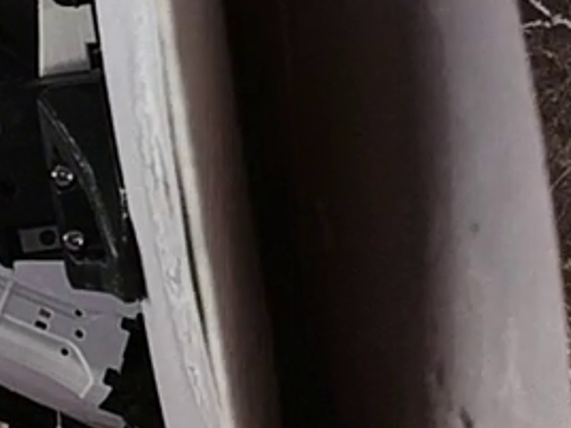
| more remote of the point at (x=43, y=241) and the point at (x=107, y=426) | point at (x=107, y=426) |
| depth at the point at (x=563, y=239) (cm) | 44.3 |
| the point at (x=35, y=86) distance from lens (cm) | 22.8 |
| the point at (x=43, y=47) depth (cm) | 23.5 |
| measured distance the point at (x=43, y=241) to the point at (x=35, y=86) (cm) | 5.5 |
| more distant of the point at (x=103, y=303) / the point at (x=50, y=139) | point at (x=103, y=303) |
| direct distance the point at (x=50, y=139)–the point at (x=43, y=47) (cm) | 3.6 |
